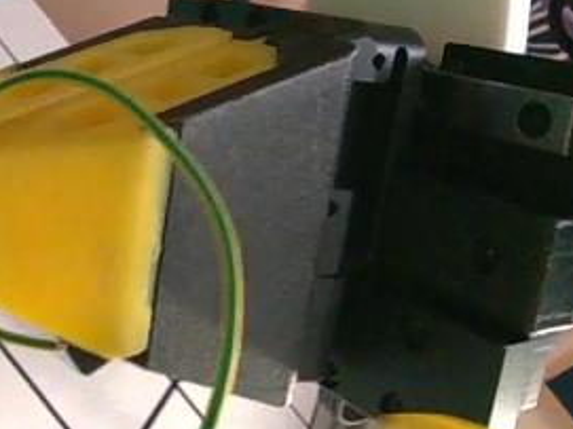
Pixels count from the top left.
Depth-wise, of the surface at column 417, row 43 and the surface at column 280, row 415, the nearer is the surface at column 417, row 43.
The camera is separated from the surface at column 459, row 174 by 6 inches.
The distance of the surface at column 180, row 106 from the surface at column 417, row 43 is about 2 inches.
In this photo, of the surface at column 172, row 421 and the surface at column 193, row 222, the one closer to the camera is the surface at column 193, row 222.
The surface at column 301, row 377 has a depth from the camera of 6 inches.
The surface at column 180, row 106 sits 5 inches from the camera.
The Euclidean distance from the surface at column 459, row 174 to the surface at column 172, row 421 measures 14 inches.
